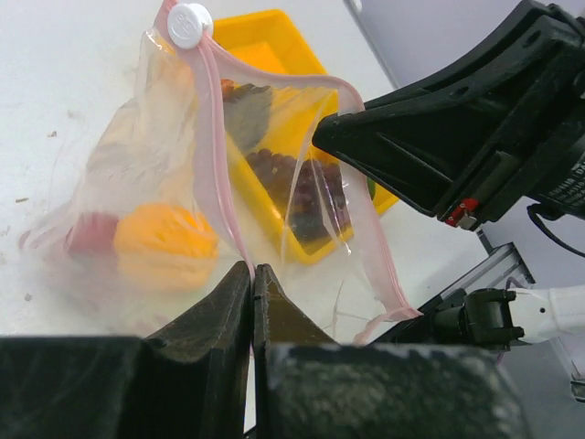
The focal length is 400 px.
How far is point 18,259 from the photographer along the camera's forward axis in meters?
0.399

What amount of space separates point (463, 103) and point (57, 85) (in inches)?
19.58

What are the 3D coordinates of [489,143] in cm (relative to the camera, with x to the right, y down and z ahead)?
(9.0, -3.5, 18.7)

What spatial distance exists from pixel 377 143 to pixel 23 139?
430 mm

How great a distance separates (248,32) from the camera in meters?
0.639

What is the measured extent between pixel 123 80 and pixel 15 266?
28.5 cm

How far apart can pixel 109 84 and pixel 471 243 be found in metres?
0.692

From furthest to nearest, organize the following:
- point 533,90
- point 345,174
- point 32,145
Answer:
point 32,145 > point 345,174 > point 533,90

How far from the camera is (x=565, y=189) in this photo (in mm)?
195

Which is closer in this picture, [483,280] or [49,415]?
[49,415]

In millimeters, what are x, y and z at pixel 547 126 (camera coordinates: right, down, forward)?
(110, -40, 177)

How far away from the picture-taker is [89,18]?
0.542m

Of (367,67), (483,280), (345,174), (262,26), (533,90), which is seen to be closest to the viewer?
(533,90)

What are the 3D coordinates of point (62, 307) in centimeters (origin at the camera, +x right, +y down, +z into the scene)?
(-24.6, 9.4, 40.5)

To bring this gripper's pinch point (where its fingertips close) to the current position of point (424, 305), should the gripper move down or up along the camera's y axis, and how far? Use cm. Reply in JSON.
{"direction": "down", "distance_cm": 12.3}

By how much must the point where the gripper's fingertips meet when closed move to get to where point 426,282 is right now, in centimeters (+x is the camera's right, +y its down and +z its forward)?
(24.2, 8.8, 53.9)

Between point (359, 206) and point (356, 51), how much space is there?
693 mm

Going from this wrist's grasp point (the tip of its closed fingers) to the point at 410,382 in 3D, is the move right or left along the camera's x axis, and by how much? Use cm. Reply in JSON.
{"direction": "right", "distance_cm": 2.4}

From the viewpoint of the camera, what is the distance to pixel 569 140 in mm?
171

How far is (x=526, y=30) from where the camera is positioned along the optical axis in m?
0.185

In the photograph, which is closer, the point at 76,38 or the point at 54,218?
the point at 54,218

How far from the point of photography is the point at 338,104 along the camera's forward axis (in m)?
0.220

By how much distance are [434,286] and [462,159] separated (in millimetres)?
537

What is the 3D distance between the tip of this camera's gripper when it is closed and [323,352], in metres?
0.118

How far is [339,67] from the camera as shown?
0.775 metres

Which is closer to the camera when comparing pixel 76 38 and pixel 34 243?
pixel 34 243

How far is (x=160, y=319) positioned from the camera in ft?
1.294
